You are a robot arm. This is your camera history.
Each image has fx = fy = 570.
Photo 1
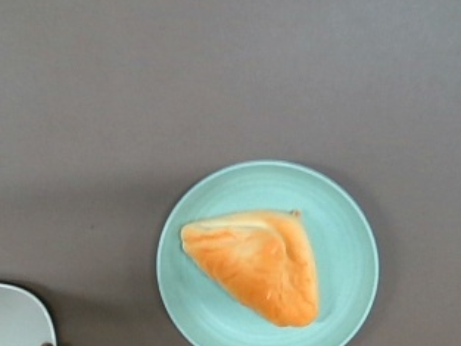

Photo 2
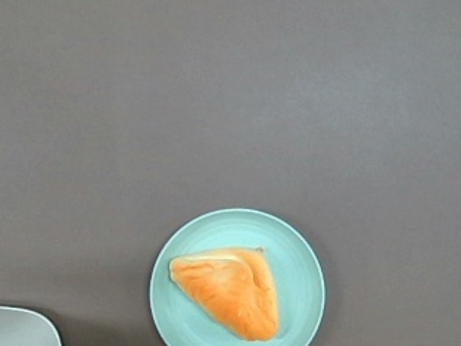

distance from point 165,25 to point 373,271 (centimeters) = 37.3
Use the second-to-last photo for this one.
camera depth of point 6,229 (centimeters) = 55.0
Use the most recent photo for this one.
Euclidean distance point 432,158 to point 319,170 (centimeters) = 13.2
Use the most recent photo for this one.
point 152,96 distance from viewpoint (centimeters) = 66.5
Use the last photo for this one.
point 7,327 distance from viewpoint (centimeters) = 59.8
